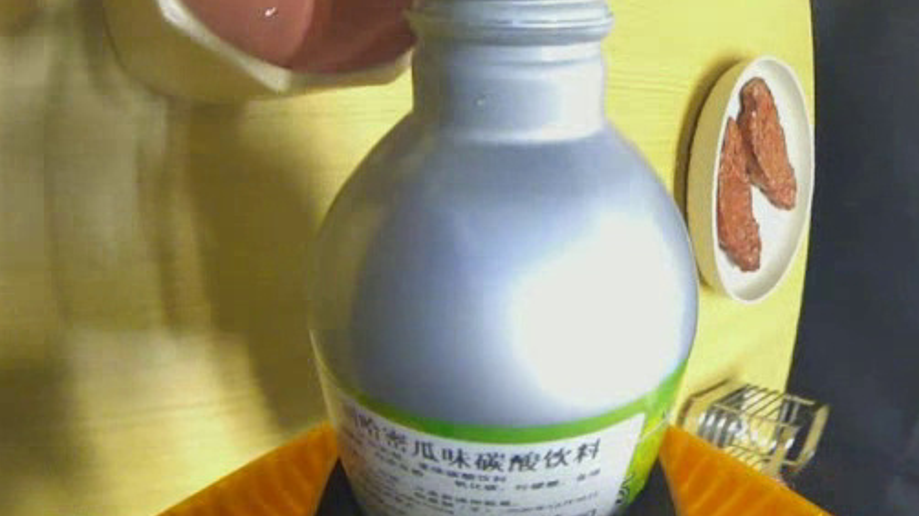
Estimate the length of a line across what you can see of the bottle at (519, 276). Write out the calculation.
Actual size ≈ 5.8 cm
Endpoints: (312, 276), (694, 276)
Size in the image = 694 − 312 = 382 px
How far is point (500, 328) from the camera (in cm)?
7.4
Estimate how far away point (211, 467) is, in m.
0.205
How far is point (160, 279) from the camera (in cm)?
19.9
